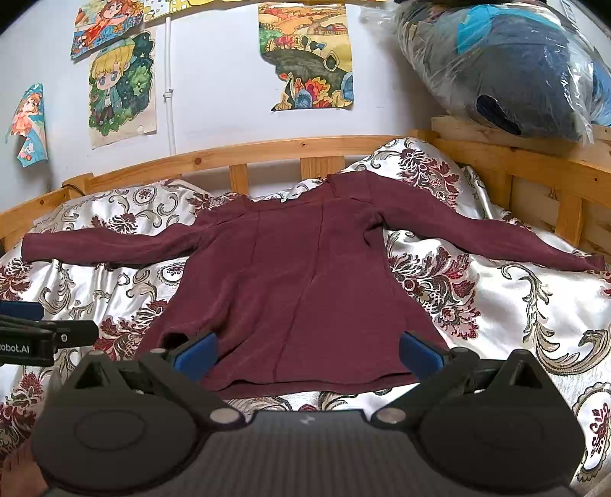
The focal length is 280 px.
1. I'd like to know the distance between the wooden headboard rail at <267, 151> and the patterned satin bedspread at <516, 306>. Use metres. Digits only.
0.680
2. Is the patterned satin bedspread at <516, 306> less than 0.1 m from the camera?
No
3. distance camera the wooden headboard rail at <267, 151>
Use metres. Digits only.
0.721
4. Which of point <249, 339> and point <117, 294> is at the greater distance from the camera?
point <117, 294>
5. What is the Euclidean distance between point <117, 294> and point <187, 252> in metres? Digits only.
0.173
